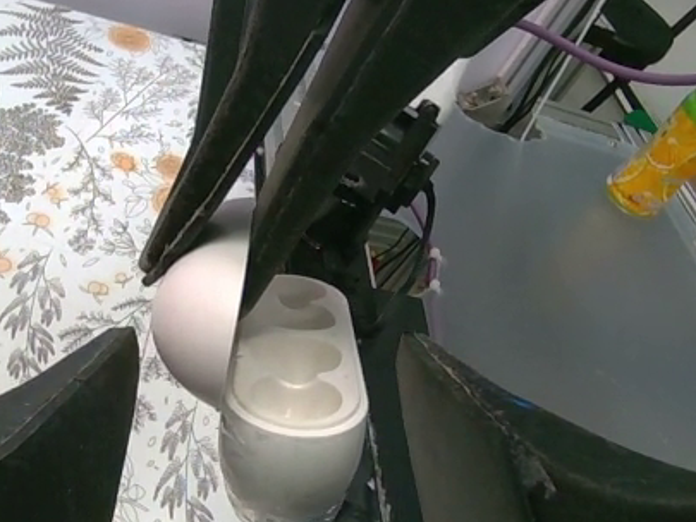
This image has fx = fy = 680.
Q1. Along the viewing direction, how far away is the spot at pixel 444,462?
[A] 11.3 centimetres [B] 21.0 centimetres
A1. [A]

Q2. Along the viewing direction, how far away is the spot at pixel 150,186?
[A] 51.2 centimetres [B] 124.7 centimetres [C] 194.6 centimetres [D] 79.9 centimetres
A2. [A]

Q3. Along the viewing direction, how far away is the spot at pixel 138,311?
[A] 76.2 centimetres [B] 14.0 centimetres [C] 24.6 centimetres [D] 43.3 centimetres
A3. [D]

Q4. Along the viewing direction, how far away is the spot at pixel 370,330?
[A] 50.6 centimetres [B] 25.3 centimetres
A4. [A]

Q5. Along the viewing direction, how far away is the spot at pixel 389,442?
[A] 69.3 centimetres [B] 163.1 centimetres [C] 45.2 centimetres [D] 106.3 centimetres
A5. [C]

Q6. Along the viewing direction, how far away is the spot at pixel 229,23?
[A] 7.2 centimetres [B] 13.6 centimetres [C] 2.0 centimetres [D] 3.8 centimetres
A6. [B]

